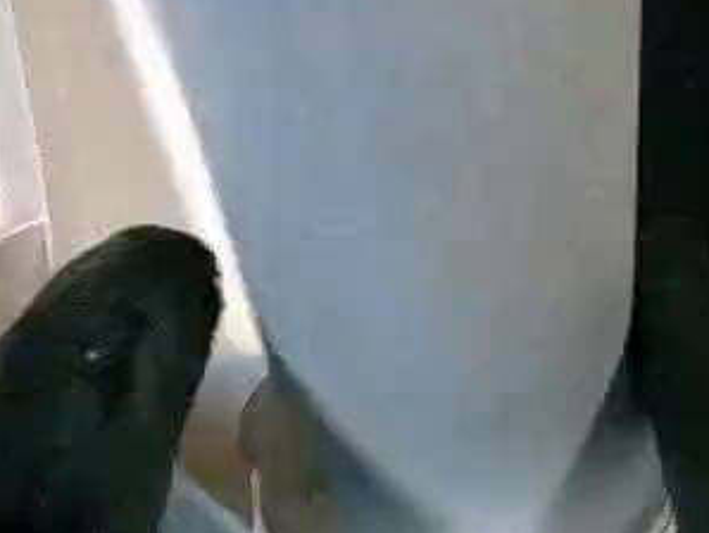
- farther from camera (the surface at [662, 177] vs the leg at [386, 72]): the surface at [662, 177]
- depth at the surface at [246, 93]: 78 millimetres
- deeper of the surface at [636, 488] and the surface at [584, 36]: the surface at [636, 488]
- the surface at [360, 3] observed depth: 68 millimetres
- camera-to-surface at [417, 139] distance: 76 millimetres
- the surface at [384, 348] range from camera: 91 millimetres
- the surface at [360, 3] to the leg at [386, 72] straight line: 6 millimetres
